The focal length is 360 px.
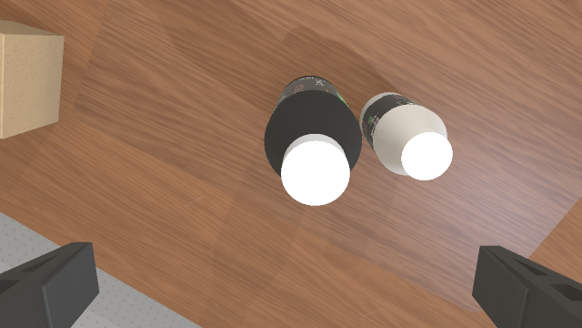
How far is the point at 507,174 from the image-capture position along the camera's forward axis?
33.4 cm

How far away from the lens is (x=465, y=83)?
310mm

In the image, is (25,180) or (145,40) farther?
(25,180)

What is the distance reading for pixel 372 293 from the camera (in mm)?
381

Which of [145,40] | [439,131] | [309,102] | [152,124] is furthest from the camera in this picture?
[152,124]

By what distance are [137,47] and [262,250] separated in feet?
0.72

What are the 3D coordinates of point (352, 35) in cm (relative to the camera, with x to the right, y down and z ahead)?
(5.1, -10.6, 30.2)

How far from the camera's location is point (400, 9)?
0.29 metres

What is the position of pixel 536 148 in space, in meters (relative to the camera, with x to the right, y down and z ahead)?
(0.220, -0.013, 0.326)

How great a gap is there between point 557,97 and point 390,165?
0.597 feet

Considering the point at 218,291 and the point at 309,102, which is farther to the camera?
the point at 218,291

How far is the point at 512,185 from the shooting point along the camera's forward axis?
33.8 centimetres

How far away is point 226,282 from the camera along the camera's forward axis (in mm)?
383

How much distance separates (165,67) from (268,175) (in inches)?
5.16

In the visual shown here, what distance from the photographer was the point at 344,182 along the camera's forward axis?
0.524 feet

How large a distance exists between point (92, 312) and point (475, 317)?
1.796ft

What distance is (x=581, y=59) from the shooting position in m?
0.30
